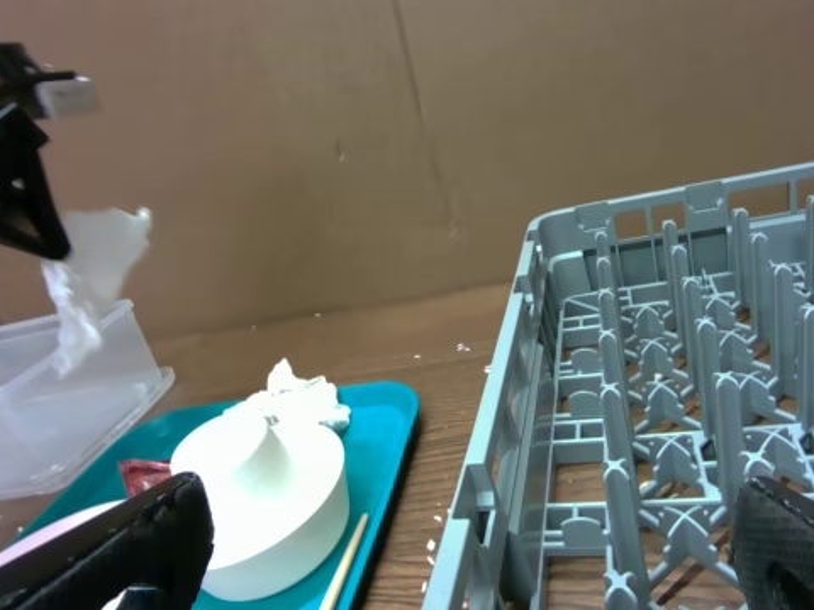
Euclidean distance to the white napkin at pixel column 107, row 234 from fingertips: 43.6 centimetres
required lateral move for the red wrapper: left
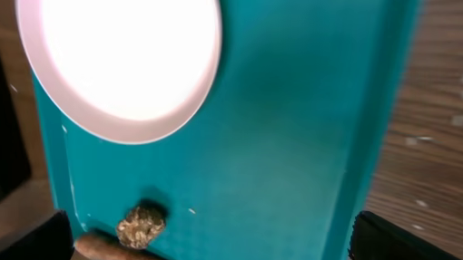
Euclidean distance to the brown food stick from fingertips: 28.1 centimetres
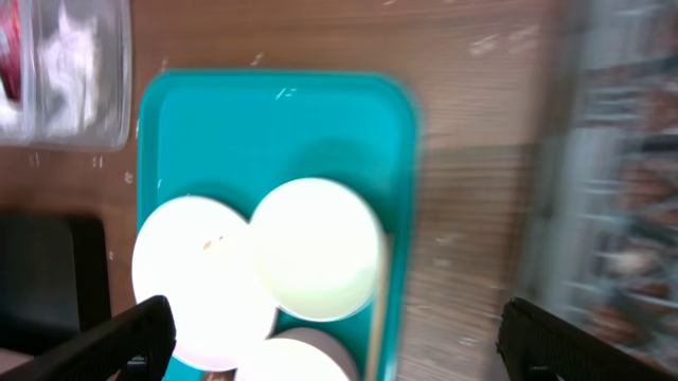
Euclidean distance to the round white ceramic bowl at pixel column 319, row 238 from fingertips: 18.7 centimetres
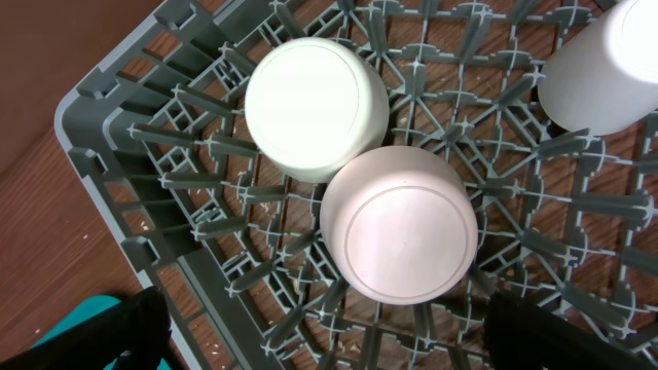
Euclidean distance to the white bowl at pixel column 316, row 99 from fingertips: 17.2 centimetres
